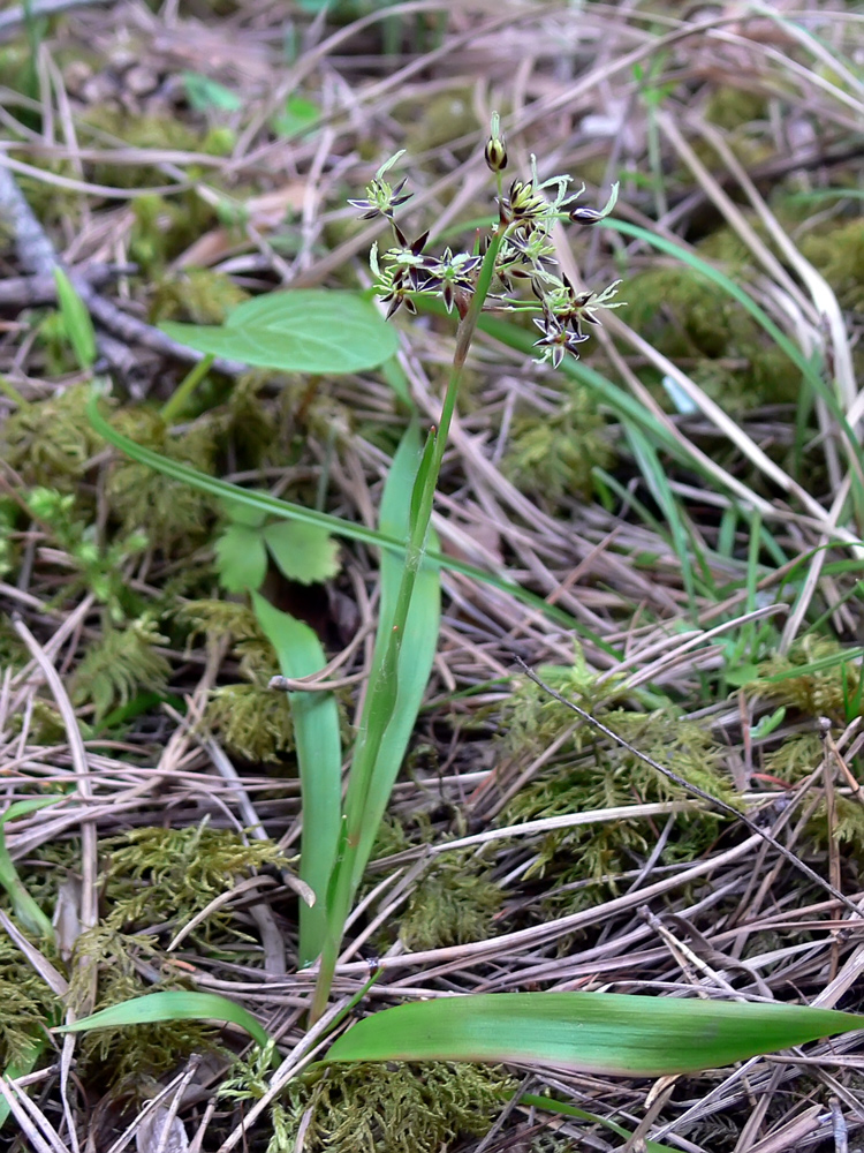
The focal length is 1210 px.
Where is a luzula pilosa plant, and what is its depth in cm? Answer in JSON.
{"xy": [463, 295], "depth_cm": 19.2}
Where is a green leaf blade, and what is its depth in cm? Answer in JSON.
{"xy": [408, 655], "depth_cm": 24.1}
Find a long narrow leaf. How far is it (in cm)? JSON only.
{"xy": [321, 520], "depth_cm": 25.8}
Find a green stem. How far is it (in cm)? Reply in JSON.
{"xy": [391, 656], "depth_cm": 20.1}
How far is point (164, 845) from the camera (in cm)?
23.5
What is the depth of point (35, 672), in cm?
27.1
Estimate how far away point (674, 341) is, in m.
0.333
